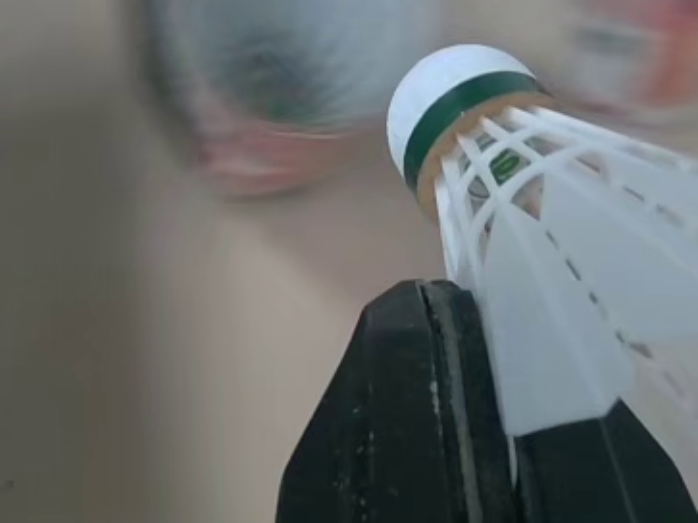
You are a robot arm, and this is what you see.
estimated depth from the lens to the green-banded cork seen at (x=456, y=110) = 4.3 inches
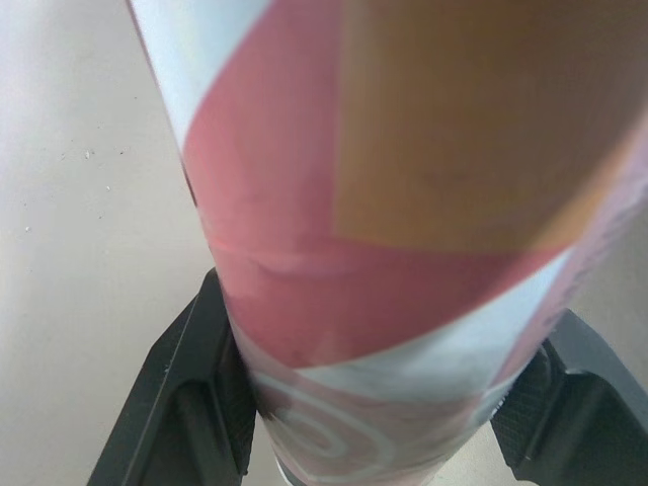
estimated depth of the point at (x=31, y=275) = 5.3 inches
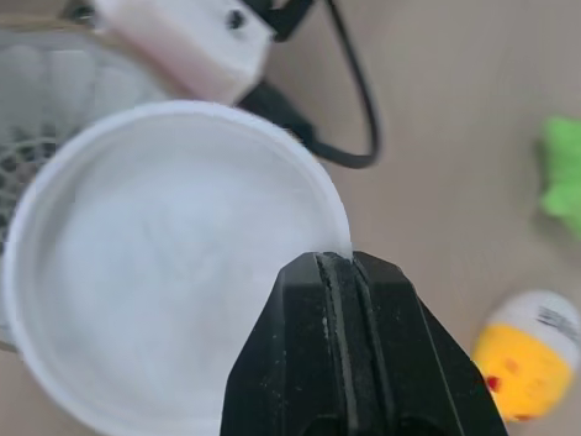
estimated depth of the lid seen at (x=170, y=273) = 4.3 inches
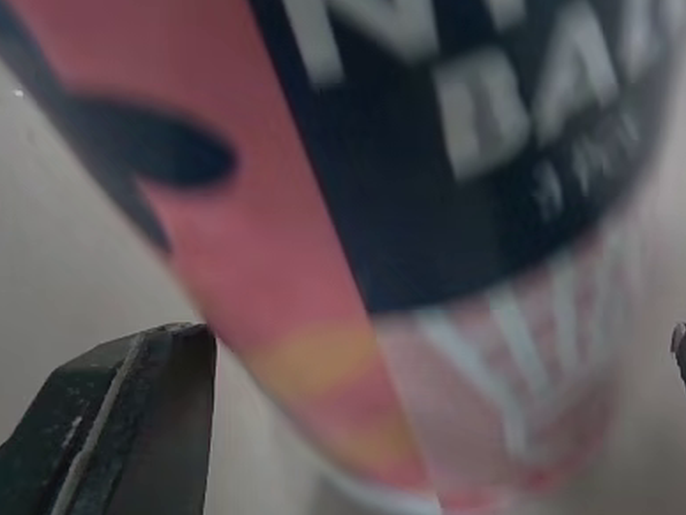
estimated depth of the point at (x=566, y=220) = 2.8 inches
